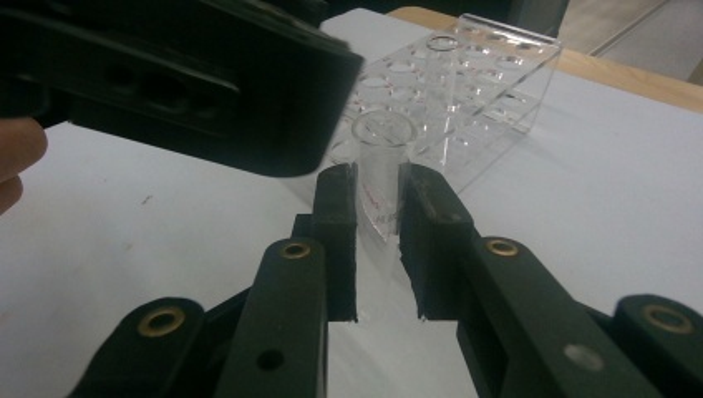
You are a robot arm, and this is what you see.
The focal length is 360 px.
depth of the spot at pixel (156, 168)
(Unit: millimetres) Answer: 277 millimeters
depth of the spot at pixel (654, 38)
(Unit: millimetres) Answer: 1910 millimeters
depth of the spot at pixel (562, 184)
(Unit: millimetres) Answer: 247 millimeters
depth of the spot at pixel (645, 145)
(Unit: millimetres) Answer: 270 millimeters
